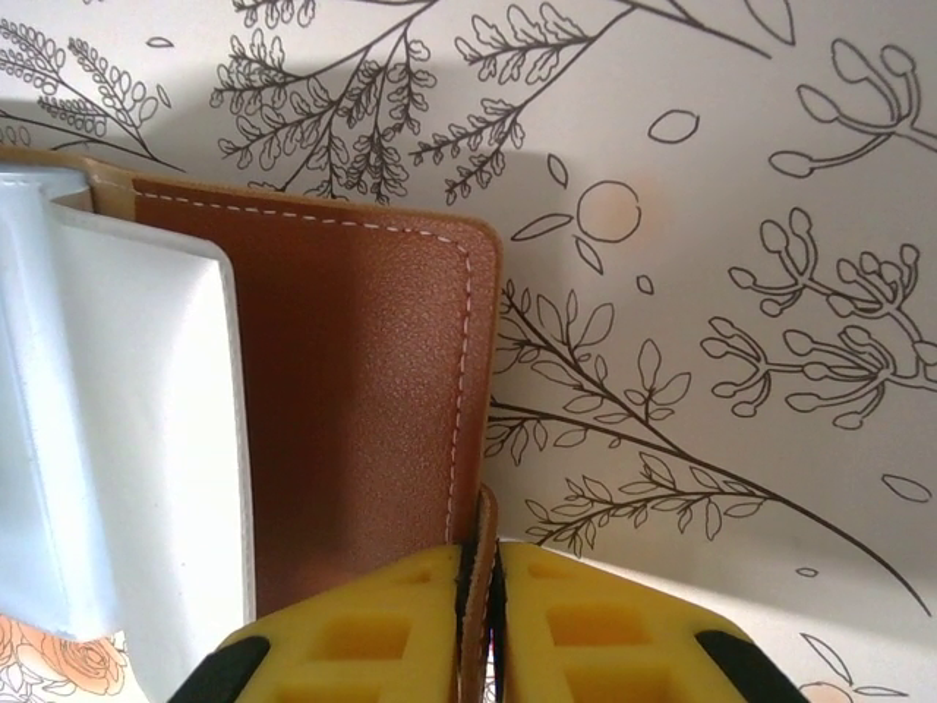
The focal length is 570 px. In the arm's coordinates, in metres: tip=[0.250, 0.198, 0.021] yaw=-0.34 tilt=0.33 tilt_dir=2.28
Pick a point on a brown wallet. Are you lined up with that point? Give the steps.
Brown wallet: at (369, 303)
Where the gripper would land: (496, 532)
Offset right in the picture: about -0.018 m
Offset up in the picture: about 0.042 m
Picture right, in the arm's axes = (cos(yaw), sin(yaw)) = (cos(-0.34), sin(-0.34)) = (0.943, -0.333)
Picture up, in the arm's axes = (-sin(yaw), cos(yaw)) = (0.333, 0.943)
Move = offset right * picture right + offset up * picture up = -0.018 * (0.943, -0.333) + 0.042 * (0.333, 0.943) = (-0.003, 0.046) m
Goal = tip + move = (0.250, 0.198) + (-0.003, 0.046) = (0.247, 0.244) m
Length of the move = sqrt((-0.003)^2 + 0.046^2) = 0.046 m
Lined up (within 0.02 m)? 0.046 >= 0.02, so no
